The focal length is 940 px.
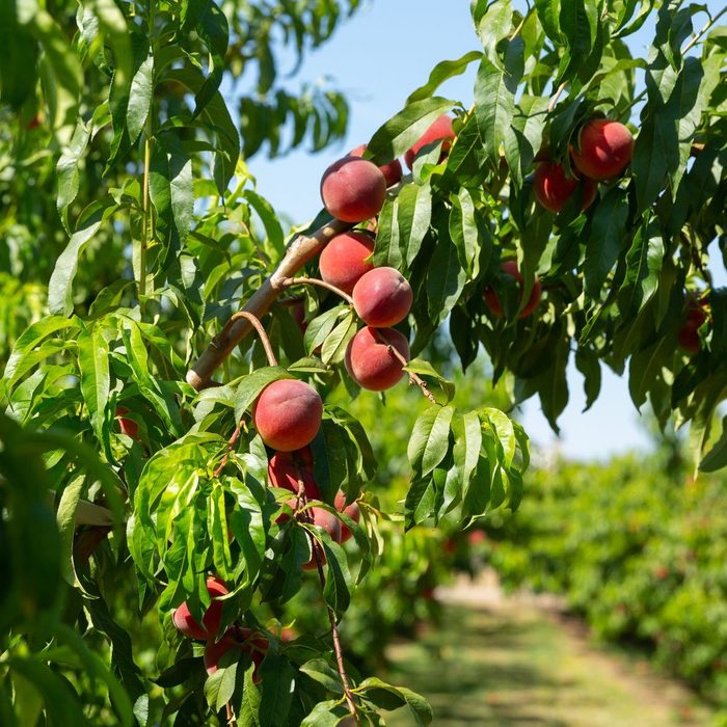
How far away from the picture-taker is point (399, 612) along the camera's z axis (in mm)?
6410

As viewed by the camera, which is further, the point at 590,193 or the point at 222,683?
the point at 590,193

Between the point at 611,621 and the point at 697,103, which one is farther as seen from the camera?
the point at 611,621

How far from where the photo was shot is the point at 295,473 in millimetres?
1153

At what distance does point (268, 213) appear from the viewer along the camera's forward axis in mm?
1576

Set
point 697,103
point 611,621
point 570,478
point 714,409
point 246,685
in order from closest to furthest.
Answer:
point 246,685
point 697,103
point 714,409
point 611,621
point 570,478

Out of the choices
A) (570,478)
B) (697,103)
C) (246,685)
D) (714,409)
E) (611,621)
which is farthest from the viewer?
(570,478)

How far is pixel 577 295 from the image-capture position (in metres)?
1.48

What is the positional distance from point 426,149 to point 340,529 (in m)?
0.54

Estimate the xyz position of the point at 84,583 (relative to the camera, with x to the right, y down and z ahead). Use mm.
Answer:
(-343, 270, 1153)

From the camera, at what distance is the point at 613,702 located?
8.54m

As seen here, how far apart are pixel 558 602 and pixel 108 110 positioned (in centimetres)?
1595

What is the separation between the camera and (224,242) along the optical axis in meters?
1.63

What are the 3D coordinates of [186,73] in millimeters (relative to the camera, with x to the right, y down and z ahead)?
(-231, -378, 1222)

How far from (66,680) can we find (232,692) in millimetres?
176

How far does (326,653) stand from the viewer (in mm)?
1105

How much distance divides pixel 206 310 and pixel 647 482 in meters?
10.5

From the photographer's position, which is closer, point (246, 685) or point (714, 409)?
point (246, 685)

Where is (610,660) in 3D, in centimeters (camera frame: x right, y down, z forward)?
(286, 344, 1088)

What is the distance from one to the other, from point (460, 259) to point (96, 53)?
512mm

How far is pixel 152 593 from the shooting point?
3.83ft

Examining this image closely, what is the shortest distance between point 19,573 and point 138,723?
68cm

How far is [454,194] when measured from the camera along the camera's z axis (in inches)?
49.0
